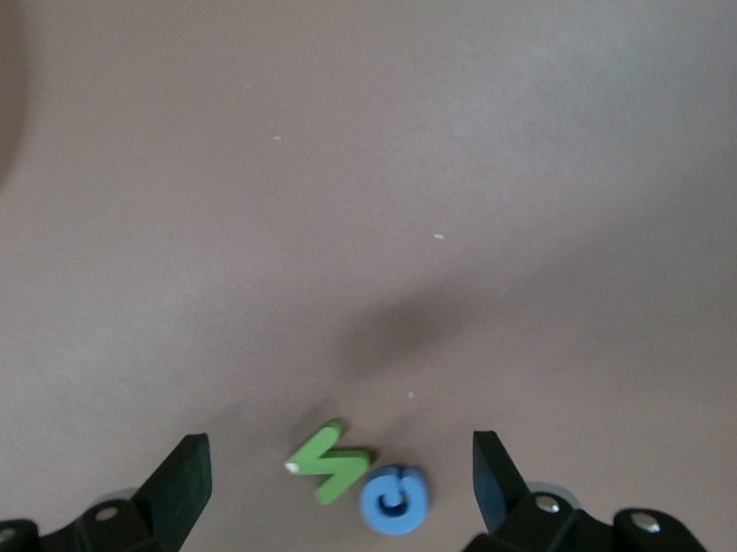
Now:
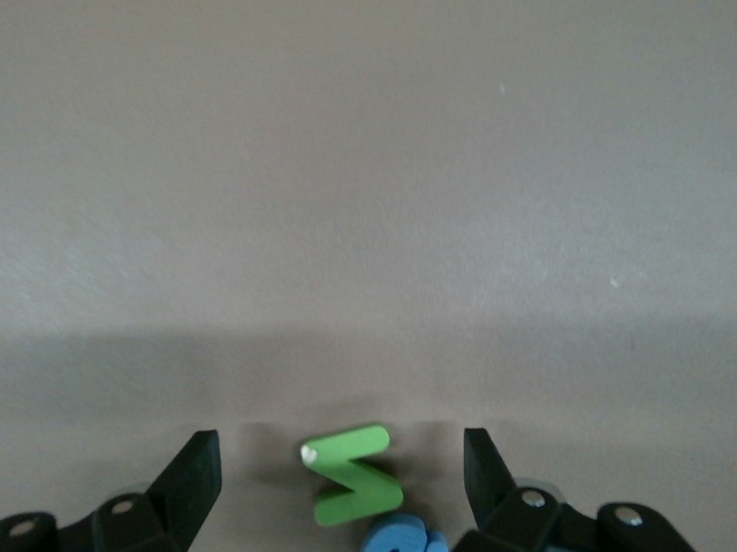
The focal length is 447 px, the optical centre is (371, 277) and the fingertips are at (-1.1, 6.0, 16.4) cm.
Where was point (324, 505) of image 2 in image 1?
[319, 491]
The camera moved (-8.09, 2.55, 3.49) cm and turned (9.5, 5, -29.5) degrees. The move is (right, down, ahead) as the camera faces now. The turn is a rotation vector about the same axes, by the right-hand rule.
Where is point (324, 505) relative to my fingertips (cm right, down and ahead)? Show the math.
Match in image 1: (319, 491)
Lens distortion: small
Corrected for the turn = (319, 491) rotated by (-9.5, -5, 29.5) degrees = (142, 522)
Parallax in x = 142 − 324 = -182 px
Pixels from centre = 142 − 371 = -229 px
Depth = (focal length × move right − pixels from centre × move ahead) ÷ parallax = (447 × (-8.09) − (-229) × 3.49) ÷ (-182) = (-3616.23 − (-799.21)) ÷ (-182) = -2817.02 ÷ (-182) = 15.5 cm
Right of the camera = (x − centre x) × depth ÷ focal length = (324 − 371) × 15.5 ÷ 447 = -1.6 cm
Down from the camera = (y − centre y) × depth ÷ focal length = (505 − 277) × 15.5 ÷ 447 = 7.9 cm
Offset = (right, down, depth) − fingertips = (-1.6, 7.9, 15.5) − (-1.1, 6.0, 16.4) = (-0.5, 1.9, -0.9) cm
Would closing now pinch that exact spot? no
